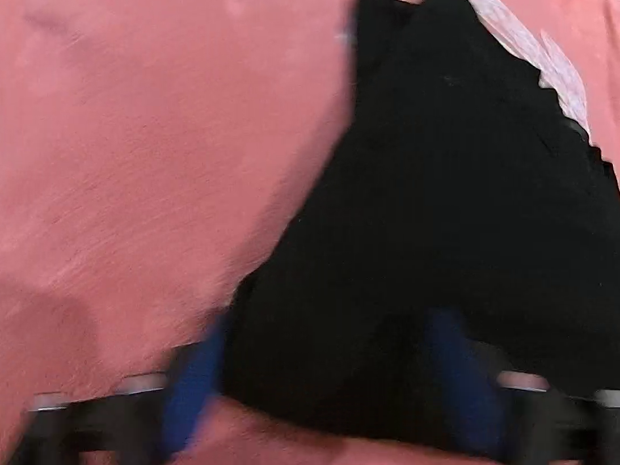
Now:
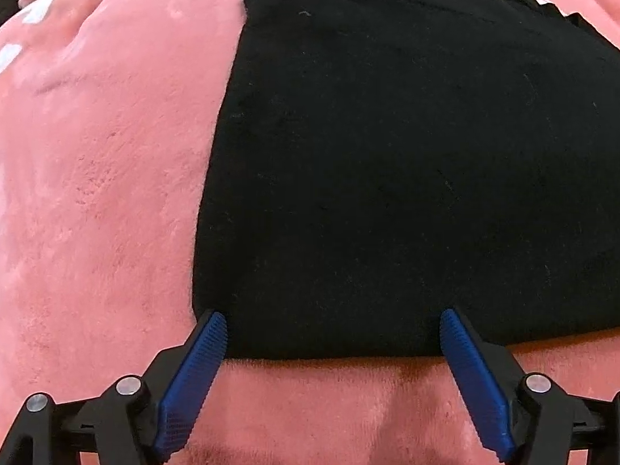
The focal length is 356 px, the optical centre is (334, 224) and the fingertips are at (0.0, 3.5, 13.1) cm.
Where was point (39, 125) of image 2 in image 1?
[7, 80]
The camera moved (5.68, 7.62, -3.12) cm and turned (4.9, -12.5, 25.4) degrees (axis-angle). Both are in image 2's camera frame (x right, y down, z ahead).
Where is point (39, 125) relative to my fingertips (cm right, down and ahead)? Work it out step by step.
Same point in image 1: (7, 80)
Lens distortion: too large to triangulate
Depth by eye ~ 16.2 cm
Right of the camera ~ -18.9 cm
Down from the camera ~ -6.4 cm
From the fingertips = (right, down, depth) - fingertips = (-18.9, -6.4, 16.2) - (0.0, 3.5, 13.1) = (-18.9, -9.9, 3.1) cm
Between the fingers? no
